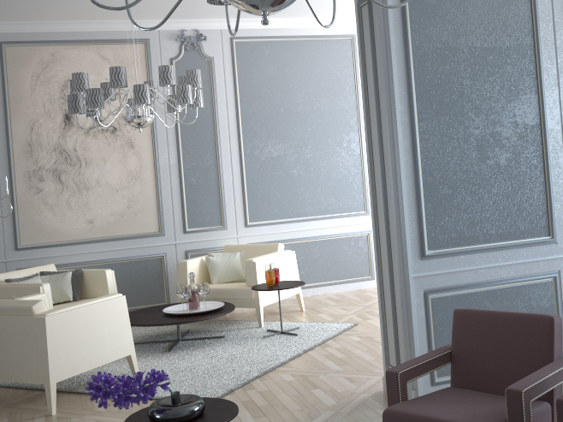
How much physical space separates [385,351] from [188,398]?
154 centimetres

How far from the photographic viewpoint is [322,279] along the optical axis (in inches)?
299

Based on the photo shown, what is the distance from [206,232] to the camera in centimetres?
728

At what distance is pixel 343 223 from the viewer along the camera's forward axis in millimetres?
7637

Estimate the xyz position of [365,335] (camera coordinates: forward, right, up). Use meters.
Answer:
(5.63, 0.62, -0.91)

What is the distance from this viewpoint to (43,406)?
459 cm

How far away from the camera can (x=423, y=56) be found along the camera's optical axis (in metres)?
3.87

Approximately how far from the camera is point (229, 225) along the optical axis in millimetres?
7341

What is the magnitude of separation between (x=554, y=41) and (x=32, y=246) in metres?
4.81

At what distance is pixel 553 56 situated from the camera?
13.3ft

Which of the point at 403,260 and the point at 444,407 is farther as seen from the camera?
the point at 403,260

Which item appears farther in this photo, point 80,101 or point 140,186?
point 140,186

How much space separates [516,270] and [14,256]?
4.58 metres

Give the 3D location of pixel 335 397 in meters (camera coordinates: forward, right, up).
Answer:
(4.19, 0.30, -1.01)

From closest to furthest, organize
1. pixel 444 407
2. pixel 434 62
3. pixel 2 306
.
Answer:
pixel 444 407 < pixel 434 62 < pixel 2 306

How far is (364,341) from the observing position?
5417 mm

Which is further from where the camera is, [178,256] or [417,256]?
[178,256]

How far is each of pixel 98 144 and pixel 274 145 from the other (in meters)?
1.64

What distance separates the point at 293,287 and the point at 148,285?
6.44 feet

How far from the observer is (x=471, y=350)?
9.99ft

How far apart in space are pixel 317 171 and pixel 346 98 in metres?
0.80

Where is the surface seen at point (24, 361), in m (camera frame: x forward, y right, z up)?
(4.49, -1.46, -0.85)

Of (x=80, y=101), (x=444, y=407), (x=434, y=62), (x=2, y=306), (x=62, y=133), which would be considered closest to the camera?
(x=444, y=407)
